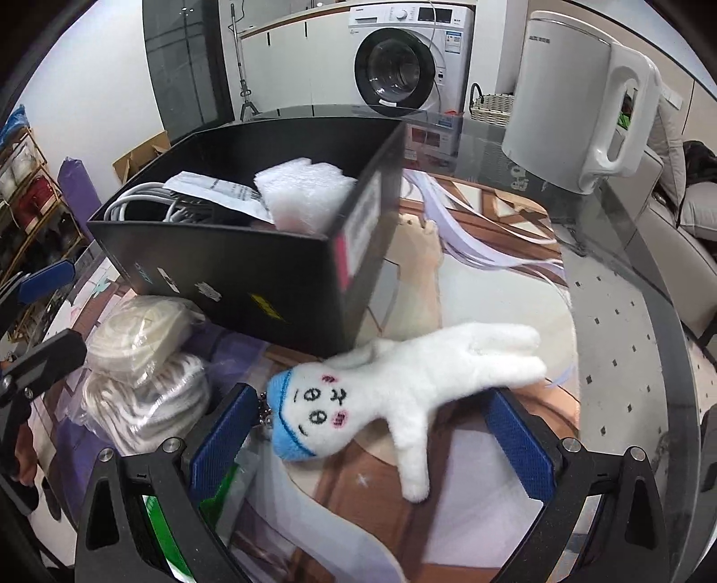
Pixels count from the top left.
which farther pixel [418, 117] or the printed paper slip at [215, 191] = Pixel [418, 117].
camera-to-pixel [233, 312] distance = 12cm.
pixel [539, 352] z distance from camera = 13cm.
